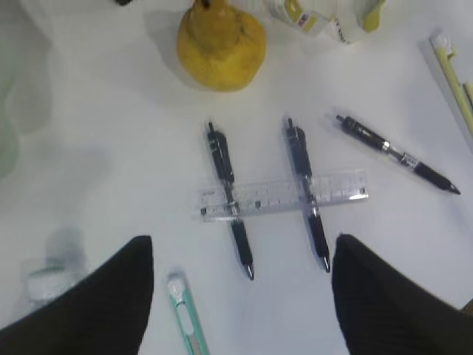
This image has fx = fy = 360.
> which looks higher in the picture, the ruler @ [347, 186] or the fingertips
the ruler @ [347, 186]
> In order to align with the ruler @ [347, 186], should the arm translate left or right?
right
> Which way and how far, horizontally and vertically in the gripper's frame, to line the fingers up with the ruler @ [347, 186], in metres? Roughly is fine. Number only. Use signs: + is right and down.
(0.10, 0.07)
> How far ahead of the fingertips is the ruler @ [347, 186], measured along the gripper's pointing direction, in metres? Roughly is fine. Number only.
0.22
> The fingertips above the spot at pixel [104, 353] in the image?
yes
